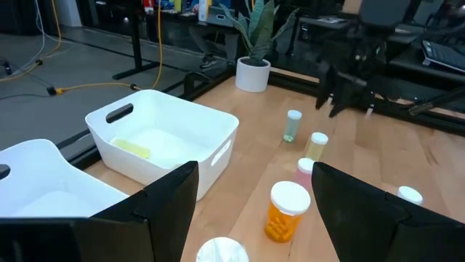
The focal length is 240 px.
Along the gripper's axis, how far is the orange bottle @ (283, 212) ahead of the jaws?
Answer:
Something like 112 mm.
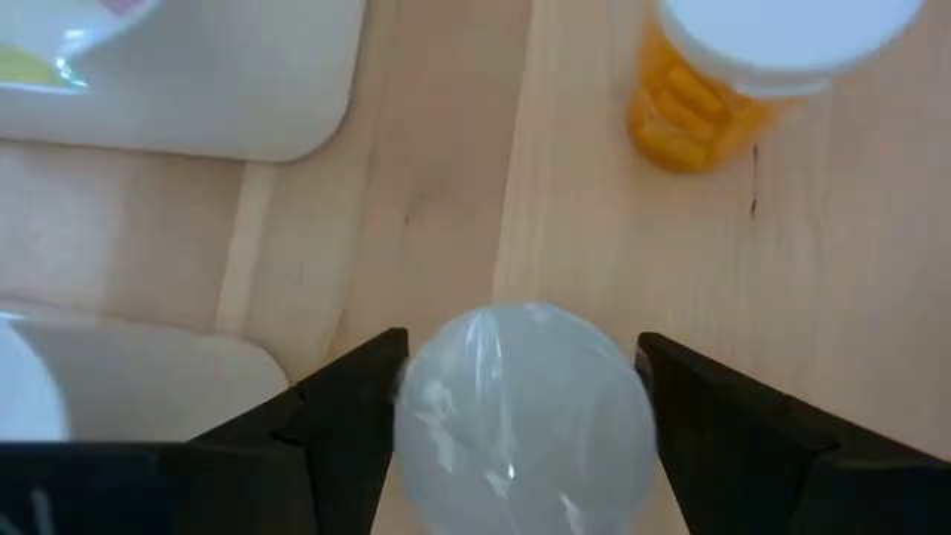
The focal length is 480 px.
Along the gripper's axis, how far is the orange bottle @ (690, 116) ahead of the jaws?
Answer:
Something like 22 mm.
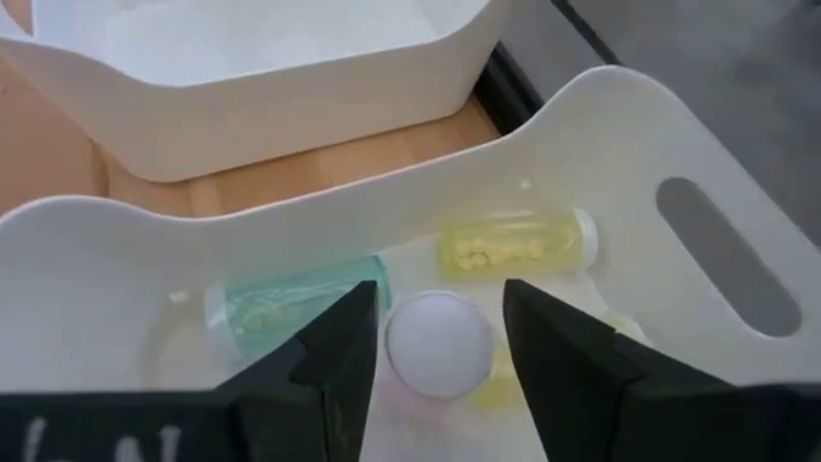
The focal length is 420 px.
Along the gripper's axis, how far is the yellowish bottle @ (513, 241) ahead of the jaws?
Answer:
Something like 71 mm.
